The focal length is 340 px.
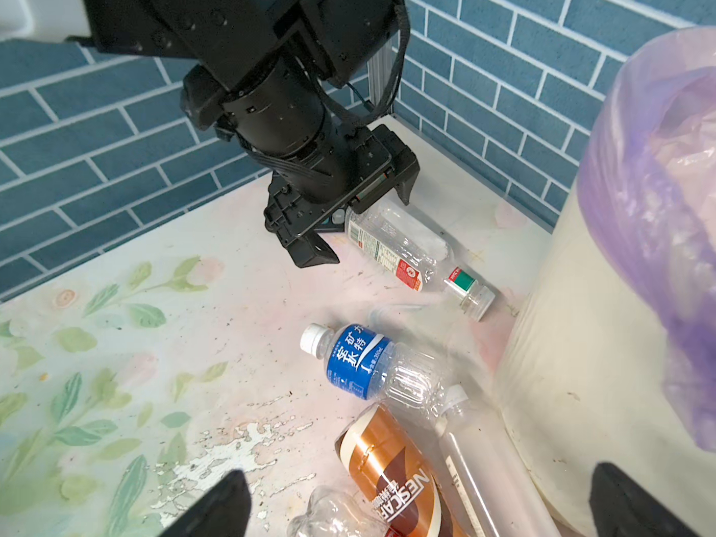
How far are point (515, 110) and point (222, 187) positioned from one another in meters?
0.48

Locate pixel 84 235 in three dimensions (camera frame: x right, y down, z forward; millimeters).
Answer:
(-373, -41, 557)

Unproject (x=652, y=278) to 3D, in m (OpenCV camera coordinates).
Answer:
(0.097, 0.003, 0.100)

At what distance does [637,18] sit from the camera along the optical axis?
31.4cm

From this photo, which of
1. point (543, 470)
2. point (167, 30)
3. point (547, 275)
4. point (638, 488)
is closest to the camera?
point (638, 488)

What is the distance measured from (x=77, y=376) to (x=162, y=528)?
190 millimetres

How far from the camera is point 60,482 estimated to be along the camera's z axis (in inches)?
14.42

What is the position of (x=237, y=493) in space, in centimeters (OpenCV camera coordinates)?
(-3.0, 5.3, 9.1)

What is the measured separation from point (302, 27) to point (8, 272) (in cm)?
54.2

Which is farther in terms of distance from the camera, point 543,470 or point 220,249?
point 220,249

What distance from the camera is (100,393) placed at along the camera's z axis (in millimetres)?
413

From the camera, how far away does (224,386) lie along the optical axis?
0.40 metres

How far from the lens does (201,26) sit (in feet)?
0.57

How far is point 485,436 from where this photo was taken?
288mm

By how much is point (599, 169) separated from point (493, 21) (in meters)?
0.42

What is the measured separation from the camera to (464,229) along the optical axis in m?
0.50

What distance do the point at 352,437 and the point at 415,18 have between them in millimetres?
578

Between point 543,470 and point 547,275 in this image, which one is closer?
point 547,275

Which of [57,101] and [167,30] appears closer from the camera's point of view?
[167,30]

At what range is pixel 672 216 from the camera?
3.70 inches

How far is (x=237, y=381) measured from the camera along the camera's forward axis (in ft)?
1.32

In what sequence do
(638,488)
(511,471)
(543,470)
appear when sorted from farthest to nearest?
1. (511,471)
2. (543,470)
3. (638,488)

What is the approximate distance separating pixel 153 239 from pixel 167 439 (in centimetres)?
26.8
